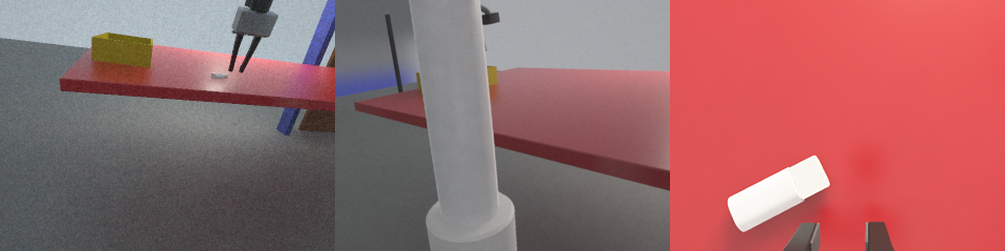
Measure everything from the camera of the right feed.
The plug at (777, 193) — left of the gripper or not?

Yes

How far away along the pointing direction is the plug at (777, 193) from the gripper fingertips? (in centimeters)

The plug at (777, 193): 2.0 cm.

